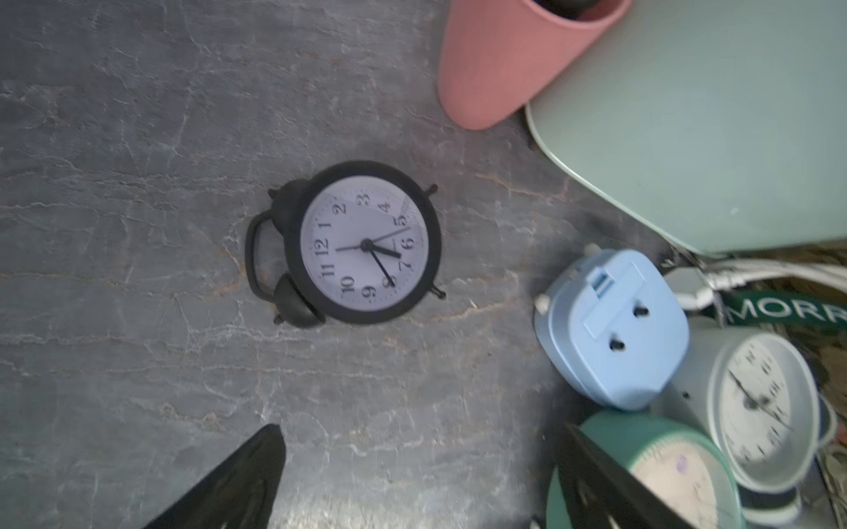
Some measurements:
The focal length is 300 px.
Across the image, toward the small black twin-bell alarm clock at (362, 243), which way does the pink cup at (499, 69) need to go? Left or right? left
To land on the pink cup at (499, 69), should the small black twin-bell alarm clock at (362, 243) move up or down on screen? up
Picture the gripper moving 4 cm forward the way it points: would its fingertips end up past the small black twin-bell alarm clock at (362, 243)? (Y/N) N
